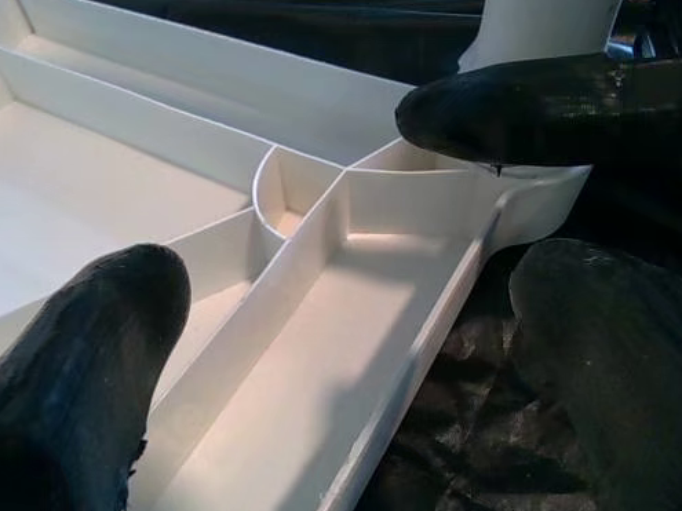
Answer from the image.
Q: At what distance from the camera does the spot at x=419, y=201 appear? Write numbers in words.
A: One hundred sixty-six millimetres
Q: I need to know: is the spot at x=555, y=101 over 79 millimetres from the camera?
A: Yes
Q: How far apart, point to point, are the spot at x=462, y=244 and the spot at x=419, y=201? Write numbers in words.
A: Nineteen millimetres
Q: depth of the spot at x=356, y=44
Write numbers in words.
A: Two hundred fifty-one millimetres
Q: Tell me the distance from the camera to the spot at x=374, y=178. Write numbers in words.
A: One hundred sixty-three millimetres
